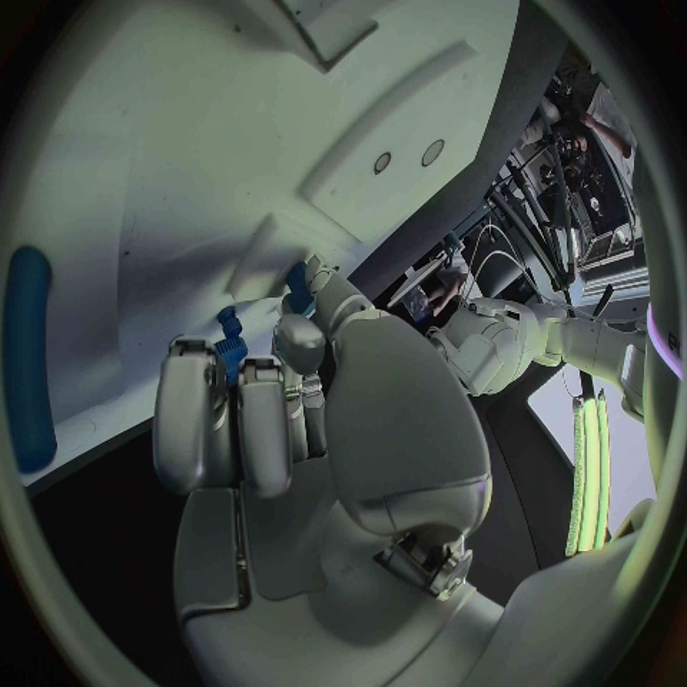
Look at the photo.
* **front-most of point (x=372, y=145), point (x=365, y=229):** Point (x=372, y=145).
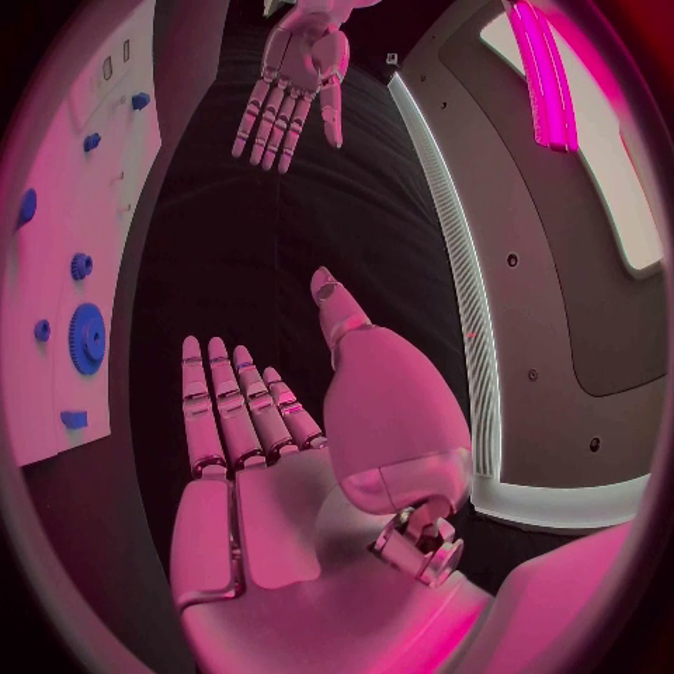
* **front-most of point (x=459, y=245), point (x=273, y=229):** Point (x=273, y=229).
